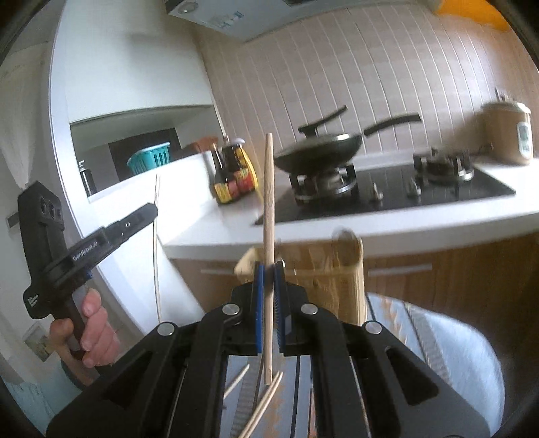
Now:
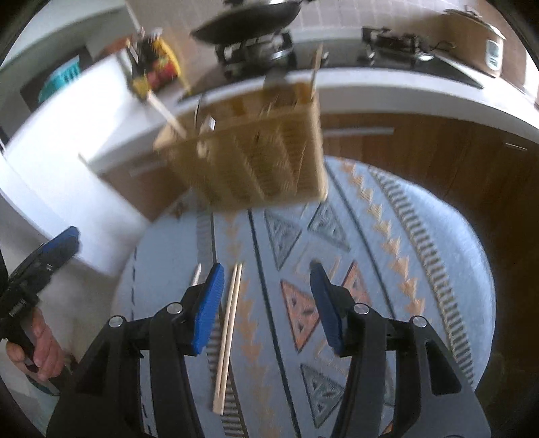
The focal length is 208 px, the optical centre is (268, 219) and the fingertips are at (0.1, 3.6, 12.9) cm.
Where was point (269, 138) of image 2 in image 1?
[324, 287]
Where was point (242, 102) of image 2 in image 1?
[308, 248]
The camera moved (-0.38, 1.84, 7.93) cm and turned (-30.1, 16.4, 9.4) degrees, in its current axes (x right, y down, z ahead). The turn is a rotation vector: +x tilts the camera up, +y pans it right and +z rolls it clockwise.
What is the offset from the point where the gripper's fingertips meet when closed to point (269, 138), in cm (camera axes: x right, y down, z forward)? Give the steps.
Match in image 1: (324, 287)
Lens distortion: too large to triangulate
Depth by eye ≈ 19.0 cm
Right of the camera ≈ 0.1 cm
Down from the camera ≈ -7.8 cm
From the fingertips = (right, down, depth) - fingertips = (0.1, -7.8, 19.0) - (0.1, 3.6, 12.9) = (0.0, -11.4, 6.1) cm
Would closing now pinch that exact spot? no
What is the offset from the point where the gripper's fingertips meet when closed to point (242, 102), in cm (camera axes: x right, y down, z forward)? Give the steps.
Match in image 1: (308, 248)
Lens distortion: too large to triangulate
Depth by eye ≈ 22.3 cm
Right of the camera ≈ -3.3 cm
Down from the camera ≈ -14.3 cm
From the fingertips = (right, down, depth) - fingertips = (-3.3, -14.3, 22.3) - (0.1, 3.6, 12.9) = (-3.4, -17.9, 9.4) cm
Would closing now pinch that exact spot? no
